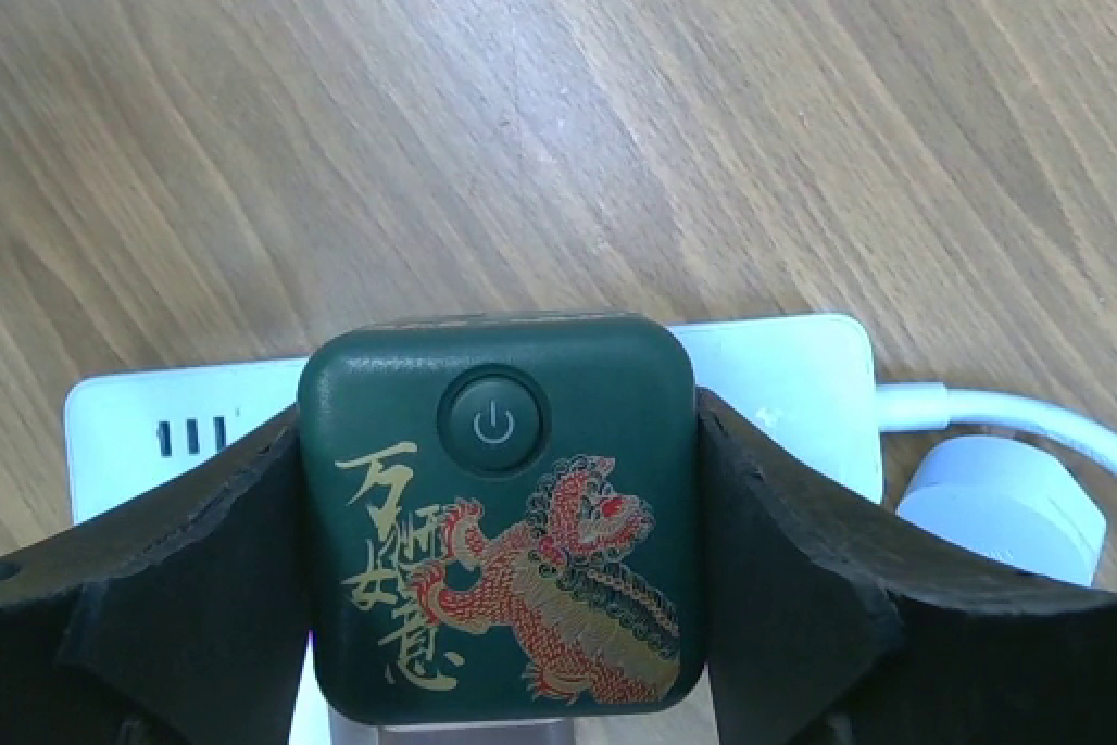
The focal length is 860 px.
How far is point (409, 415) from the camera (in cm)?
11.8
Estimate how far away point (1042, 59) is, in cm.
19.8
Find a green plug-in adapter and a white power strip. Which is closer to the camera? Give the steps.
Green plug-in adapter: at (503, 500), depth ≈ 11.8 cm
White power strip: at (798, 372), depth ≈ 17.5 cm
Comparison: 11.8 < 17.5
Closer: green plug-in adapter
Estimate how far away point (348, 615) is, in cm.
11.7
